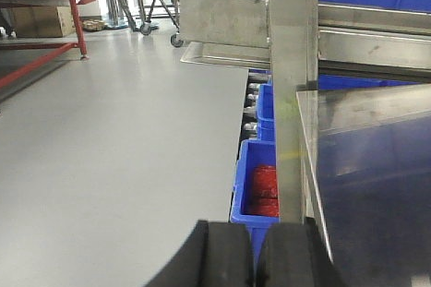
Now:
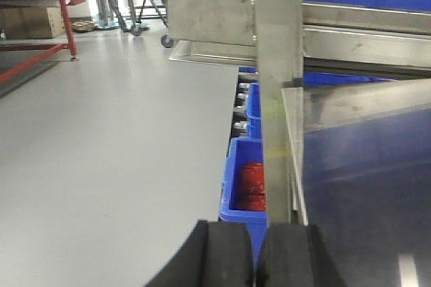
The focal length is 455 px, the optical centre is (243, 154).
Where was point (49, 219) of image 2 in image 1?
[58, 219]
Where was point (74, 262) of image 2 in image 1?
[82, 263]
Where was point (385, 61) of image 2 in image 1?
[403, 64]
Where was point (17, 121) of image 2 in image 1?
[27, 120]
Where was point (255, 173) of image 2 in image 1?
[266, 176]
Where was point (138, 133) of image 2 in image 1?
[148, 133]
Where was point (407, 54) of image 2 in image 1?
[426, 57]
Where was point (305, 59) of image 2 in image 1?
[320, 62]
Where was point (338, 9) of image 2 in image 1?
[354, 10]
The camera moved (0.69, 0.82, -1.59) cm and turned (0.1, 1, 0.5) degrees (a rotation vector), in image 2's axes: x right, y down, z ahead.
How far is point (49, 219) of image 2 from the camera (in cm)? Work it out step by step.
In image 1: (58, 219)
Lens distortion: small
Corrected for the turn = (58, 219) rotated by (-0.1, -1, -0.5) degrees = (49, 222)
Disparity in y = 222 - 219 = 3 px, too small to triangulate
Depth by eye: about 168.0 cm
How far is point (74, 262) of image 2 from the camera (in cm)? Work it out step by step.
In image 1: (82, 263)
Lens distortion: small
Corrected for the turn = (82, 263) rotated by (-0.1, -1, -0.5) degrees = (74, 266)
Disparity in y = 266 - 262 = 4 px, too small to triangulate
Depth by eye: about 145.7 cm
